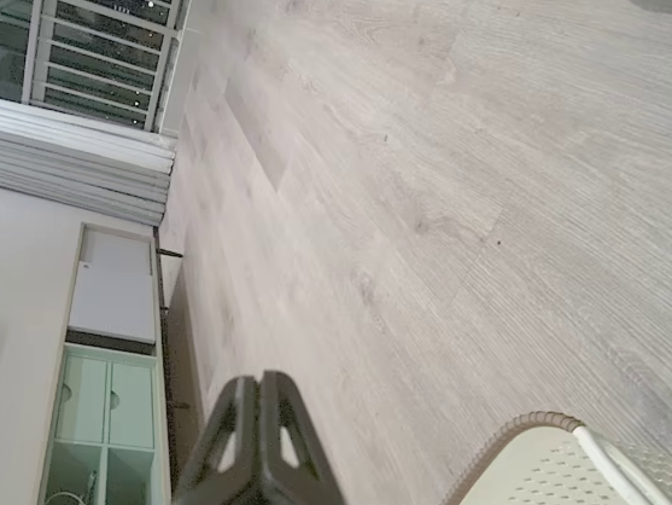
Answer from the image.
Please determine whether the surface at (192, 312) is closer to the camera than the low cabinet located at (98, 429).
No
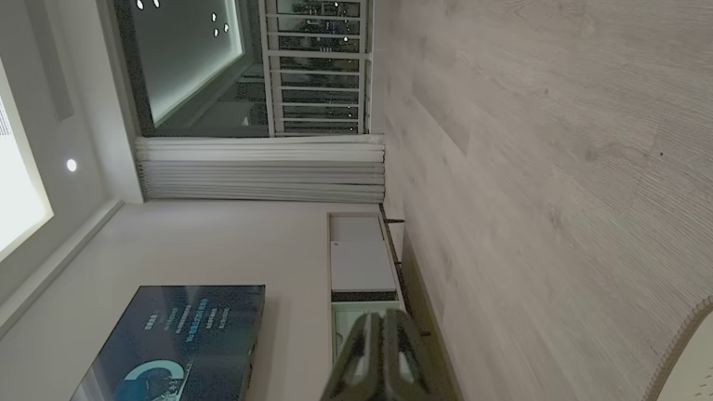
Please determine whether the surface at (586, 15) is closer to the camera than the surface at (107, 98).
Yes
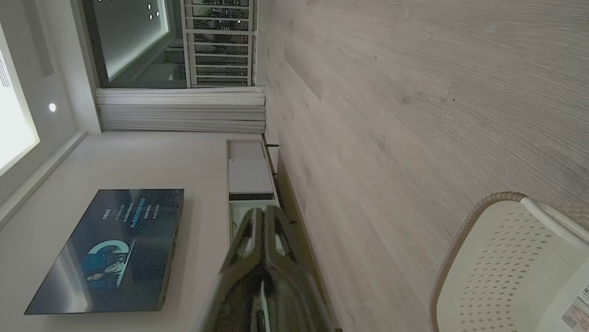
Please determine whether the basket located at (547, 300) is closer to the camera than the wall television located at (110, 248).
Yes
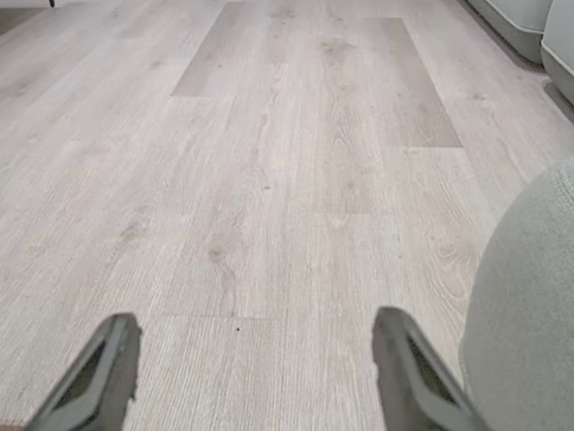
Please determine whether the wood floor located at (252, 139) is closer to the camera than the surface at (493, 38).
Yes
